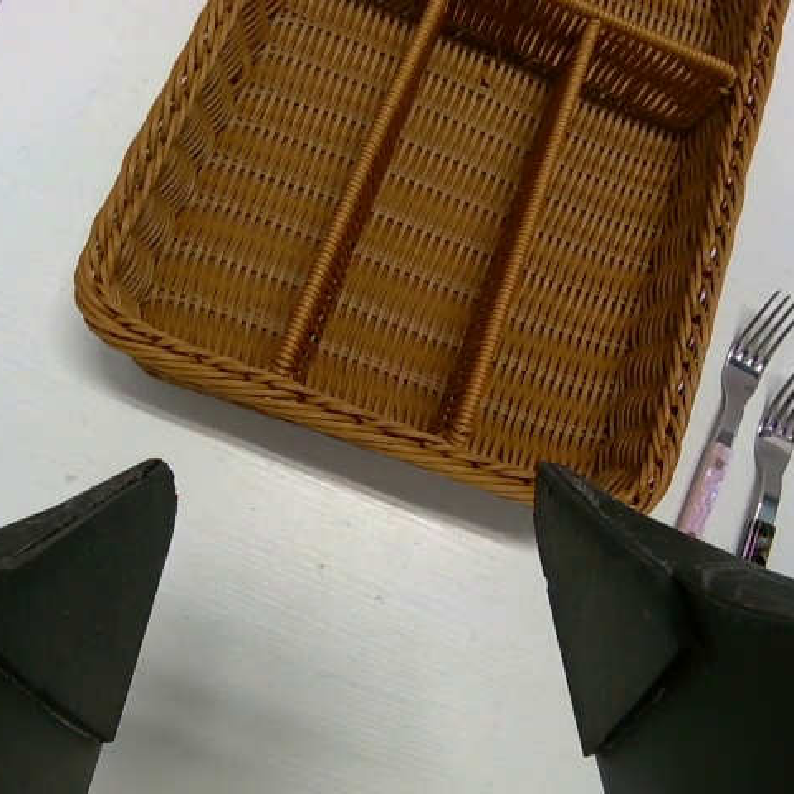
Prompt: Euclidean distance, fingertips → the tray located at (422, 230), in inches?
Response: 9.9

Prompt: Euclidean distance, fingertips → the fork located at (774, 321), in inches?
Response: 14.4

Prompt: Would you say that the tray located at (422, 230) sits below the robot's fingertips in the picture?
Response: no

